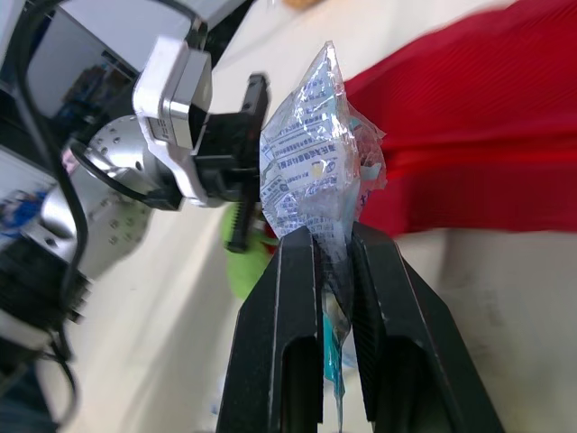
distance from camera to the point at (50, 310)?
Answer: About 23 cm from the camera.
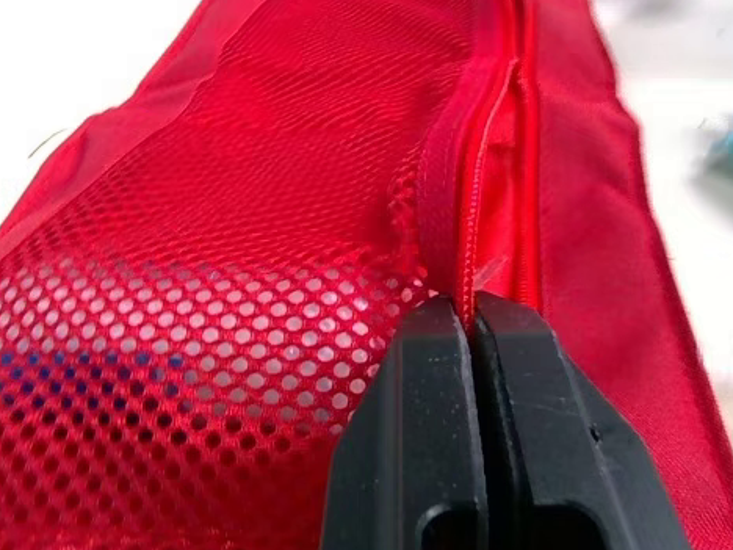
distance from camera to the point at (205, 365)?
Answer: About 11 cm from the camera.
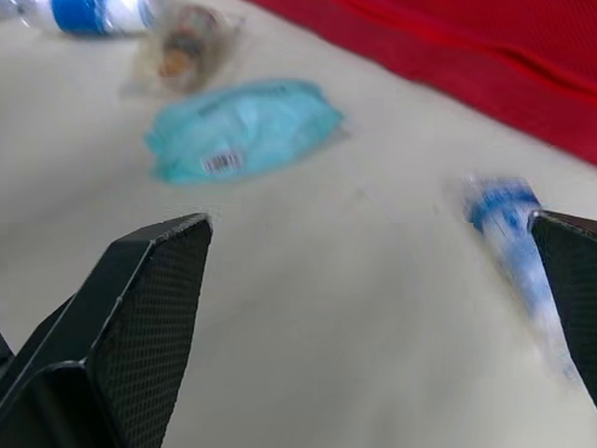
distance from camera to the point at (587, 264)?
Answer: About 8 cm from the camera.
